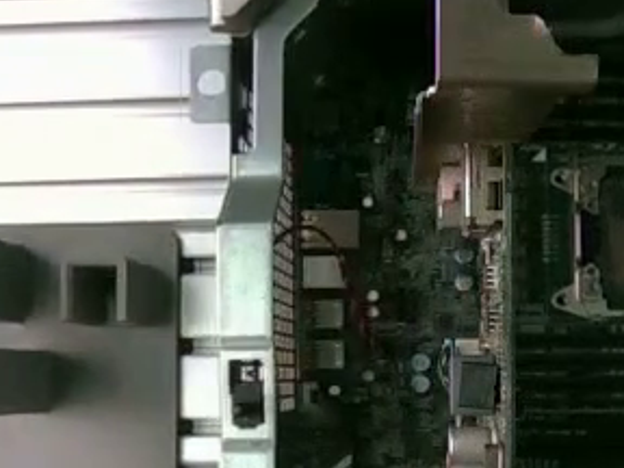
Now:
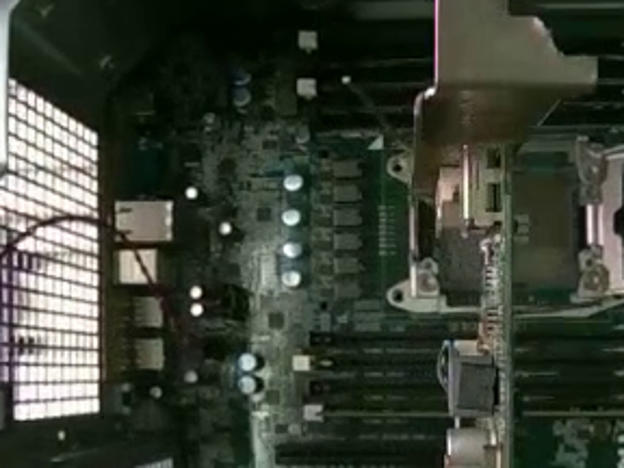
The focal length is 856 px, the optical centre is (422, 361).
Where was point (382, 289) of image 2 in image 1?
[547, 293]
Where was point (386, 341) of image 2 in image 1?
[550, 342]
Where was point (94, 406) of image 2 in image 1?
[292, 403]
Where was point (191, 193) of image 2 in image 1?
[368, 202]
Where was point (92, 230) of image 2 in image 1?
[291, 238]
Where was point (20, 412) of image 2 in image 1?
hidden
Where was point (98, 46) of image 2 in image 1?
[317, 66]
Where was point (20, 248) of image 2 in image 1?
hidden
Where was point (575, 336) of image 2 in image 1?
out of view
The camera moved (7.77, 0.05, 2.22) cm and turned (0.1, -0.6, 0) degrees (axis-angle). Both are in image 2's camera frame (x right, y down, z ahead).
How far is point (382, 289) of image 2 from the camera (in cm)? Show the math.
In image 1: (547, 293)
Lens distortion: small
With the camera's turn undone = (547, 293) rotated by (-0.1, 0.6, 0) degrees = (556, 294)
Shift in x = 556 - 382 = 174 px
Pixels from centre = 556 - 422 = 134 px
Depth = (focal length * move right - pixels from centre * move ahead) / shift = (856 * 7.77 - 134 * 2.22) / 174 = (6651.12 - 297.48) / 174 = 6353.64 / 174 = 36.5 cm
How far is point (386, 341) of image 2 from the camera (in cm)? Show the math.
In image 1: (550, 342)
Lens distortion: small
With the camera's turn undone = (550, 342) rotated by (-0.1, 0.6, 0) degrees = (559, 343)
Shift in x = 559 - 386 = 173 px
Pixels from centre = 559 - 422 = 137 px
Depth = (focal length * move right - pixels from centre * move ahead) / shift = (856 * 7.77 - 137 * 2.22) / 173 = (6651.12 - 304.14) / 173 = 6346.98 / 173 = 36.7 cm
